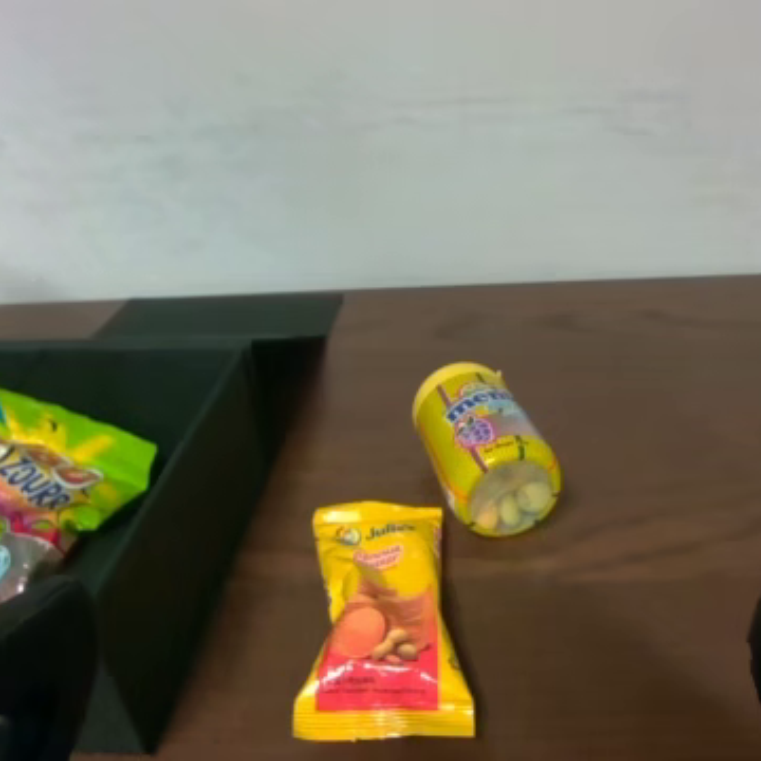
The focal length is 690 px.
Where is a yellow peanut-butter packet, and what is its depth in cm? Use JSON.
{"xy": [385, 690], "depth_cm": 24.8}
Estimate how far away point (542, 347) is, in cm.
50.8
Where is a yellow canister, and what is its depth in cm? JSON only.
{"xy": [493, 457], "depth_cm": 31.1}
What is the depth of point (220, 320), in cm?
57.8
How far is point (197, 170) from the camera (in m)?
0.574
